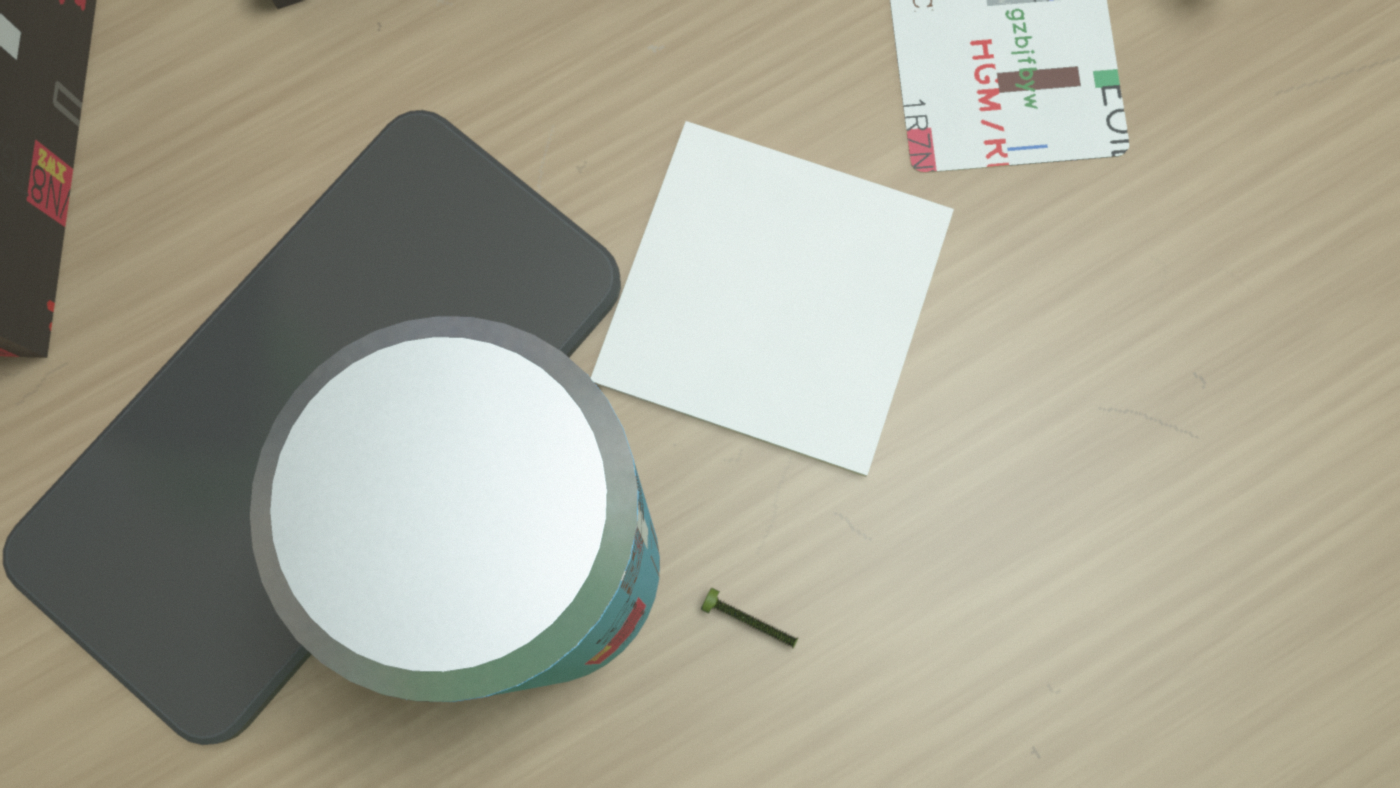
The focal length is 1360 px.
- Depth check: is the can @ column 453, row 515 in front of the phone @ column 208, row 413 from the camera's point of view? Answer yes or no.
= yes
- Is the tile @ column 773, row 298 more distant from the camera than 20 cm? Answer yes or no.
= yes
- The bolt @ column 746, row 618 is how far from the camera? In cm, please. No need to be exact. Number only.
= 31
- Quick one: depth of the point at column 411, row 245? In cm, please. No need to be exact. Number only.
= 32
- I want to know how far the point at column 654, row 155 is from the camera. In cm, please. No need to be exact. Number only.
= 33
